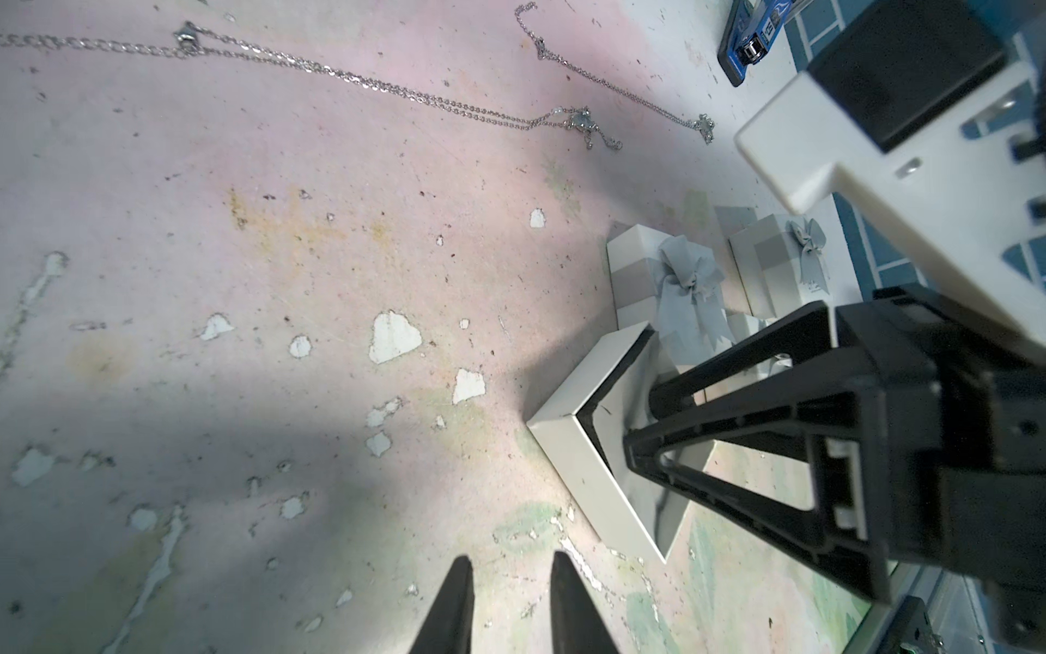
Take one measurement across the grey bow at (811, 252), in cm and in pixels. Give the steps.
Physical size ≈ 4.8 cm
Edge pixels: (804, 227), (821, 289)
Size in pixels = √((821 − 804)² + (289 − 227)²) = 64 px
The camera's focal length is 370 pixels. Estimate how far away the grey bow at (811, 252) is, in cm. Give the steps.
Distance from the camera = focal length × physical size / size in pixels = 370 × 4.8 / 64 = 27.8 cm
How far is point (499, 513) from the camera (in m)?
0.15
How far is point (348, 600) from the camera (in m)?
0.11
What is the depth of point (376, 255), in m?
0.14
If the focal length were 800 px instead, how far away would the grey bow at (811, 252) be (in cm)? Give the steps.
Distance from the camera = focal length × physical size / size in pixels = 800 × 4.8 / 64 = 60.0 cm
